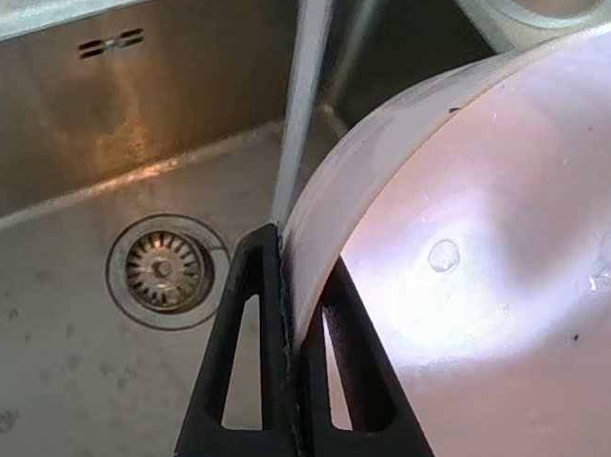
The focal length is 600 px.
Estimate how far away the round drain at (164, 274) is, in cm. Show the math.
True size ≈ 11.3 cm
Opposite edges: (151, 327), (179, 215)
Size in the image = √((179 − 151)² + (327 − 215)²) = 115 px
Distance from the camera = focal length × true size ÷ size in the image = 600 × 11.3 ÷ 115 = 59.0 cm
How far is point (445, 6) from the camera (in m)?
0.465
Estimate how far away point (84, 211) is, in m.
0.574
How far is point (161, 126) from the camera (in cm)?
55.0
